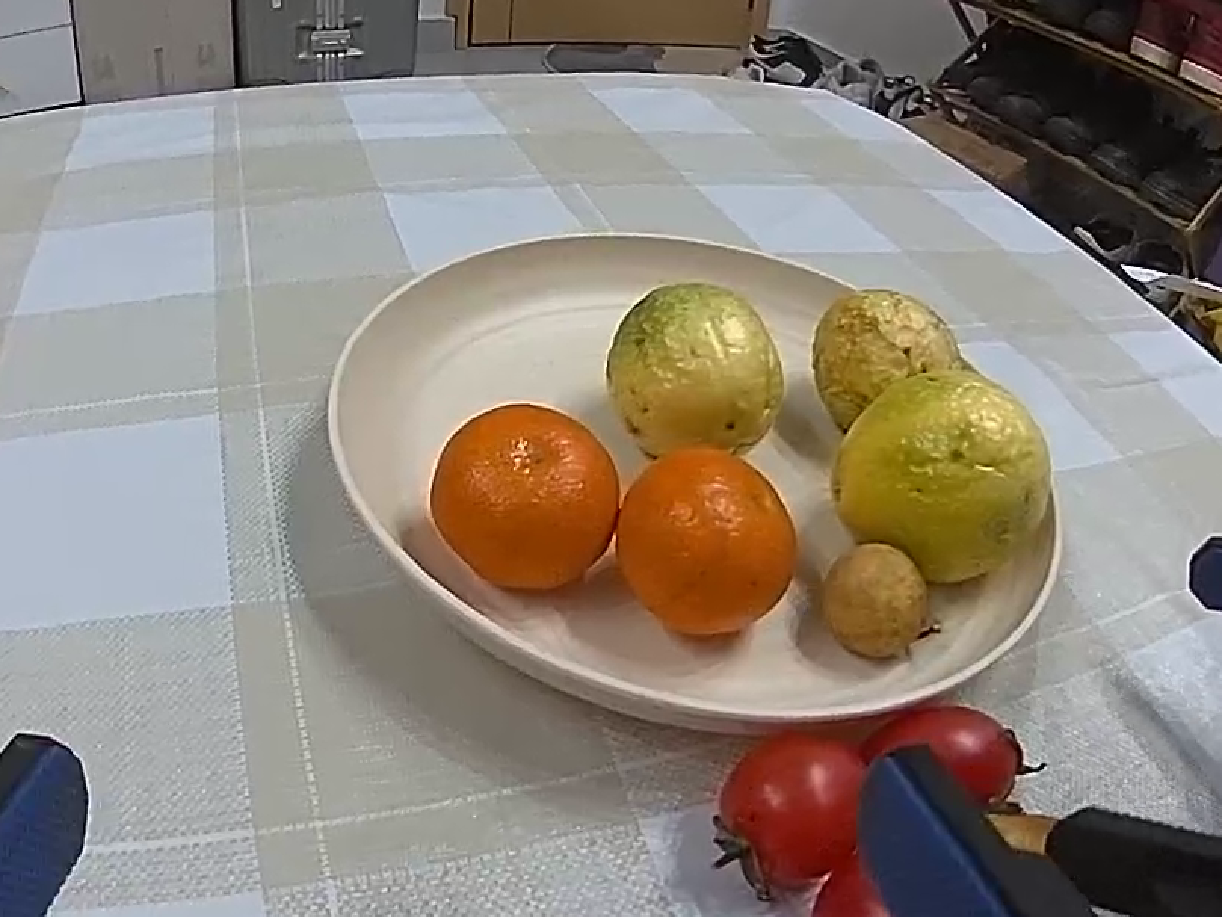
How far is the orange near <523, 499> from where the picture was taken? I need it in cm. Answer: about 22.9 centimeters
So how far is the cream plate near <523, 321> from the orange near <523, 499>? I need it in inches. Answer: about 5.1 inches
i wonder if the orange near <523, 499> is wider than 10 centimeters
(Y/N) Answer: N
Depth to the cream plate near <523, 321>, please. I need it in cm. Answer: about 34.3 centimeters
